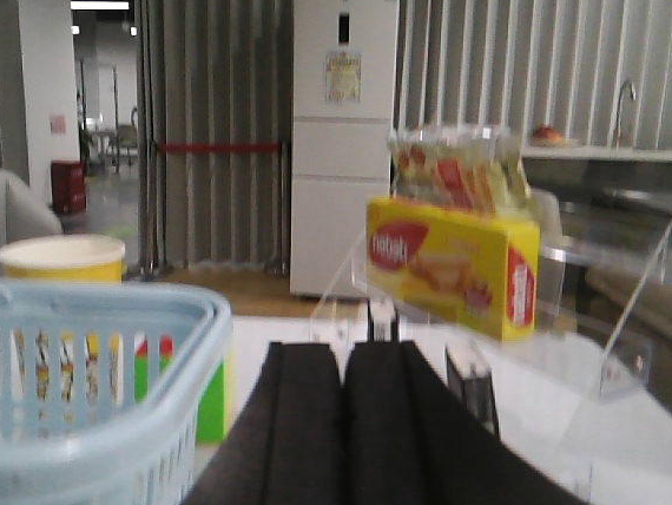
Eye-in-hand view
Q: Along the camera's optical axis, how much farther is the similar pack at (383, 319) than the small black tissue pack at (473, 393)?
A. 99 mm
B. 199 mm
A: A
Q: i need the depth for the surface at (532, 322)
A. 3625 mm
B. 1845 mm
C. 939 mm
D. 478 mm
A: D
Q: Are the camera and the yellow wafer box at (454, 266) separated by more than 240 mm?
A. No
B. Yes
A: B
Q: How far apart are the small black tissue pack at (473, 393) and the yellow wafer box at (454, 266) in real space, point to point?
A. 760 mm
B. 226 mm
C. 415 mm
D. 123 mm
A: D
Q: Is distance camera to the surface at (346, 63) smaller than 1500 mm?
A. No
B. Yes
A: A
